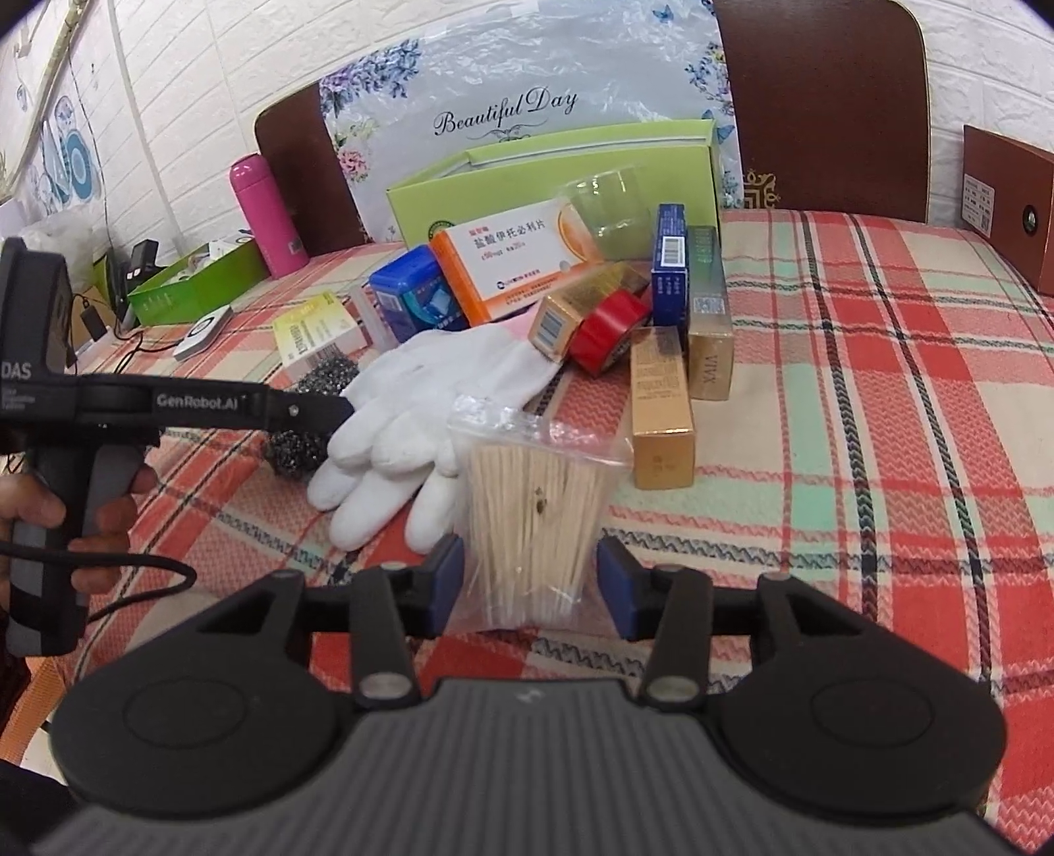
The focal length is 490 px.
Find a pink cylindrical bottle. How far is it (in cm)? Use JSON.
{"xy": [254, 186], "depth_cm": 55.4}
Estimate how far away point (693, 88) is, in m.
0.369
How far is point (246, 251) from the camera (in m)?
0.619
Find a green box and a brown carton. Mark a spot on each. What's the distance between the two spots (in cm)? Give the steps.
Green box: pixel (159, 301), depth ≈ 60.5 cm
Brown carton: pixel (660, 408), depth ≈ 18.8 cm
Difference across the image ≈ 67.2 cm
Depth difference = 60.5 - 18.8 = 41.7 cm
Distance = √(difference across the image² + depth difference²) = √(67.2² + 41.7²) = 79.1 cm
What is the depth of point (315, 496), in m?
0.218
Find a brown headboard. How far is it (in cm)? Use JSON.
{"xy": [832, 99], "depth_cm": 31.8}
